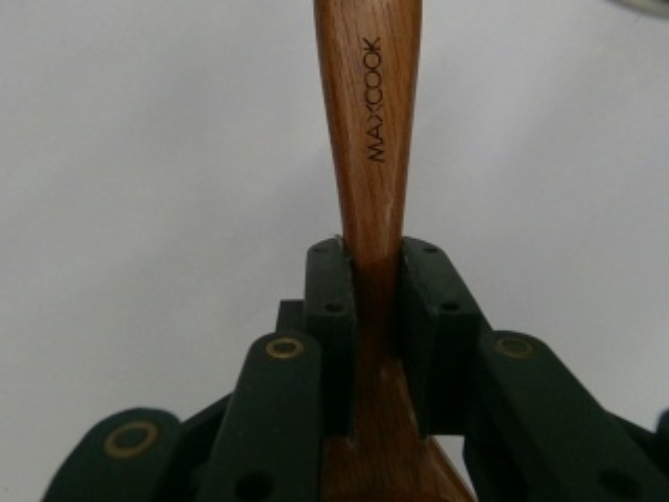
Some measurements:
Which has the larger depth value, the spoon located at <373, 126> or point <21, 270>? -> Point <21, 270>
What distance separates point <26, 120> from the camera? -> ~166 mm
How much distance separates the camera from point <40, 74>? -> ~170 mm
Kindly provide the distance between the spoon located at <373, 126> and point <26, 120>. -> ~150 mm
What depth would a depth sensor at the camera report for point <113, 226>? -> ~160 mm
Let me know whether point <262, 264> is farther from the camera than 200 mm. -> No
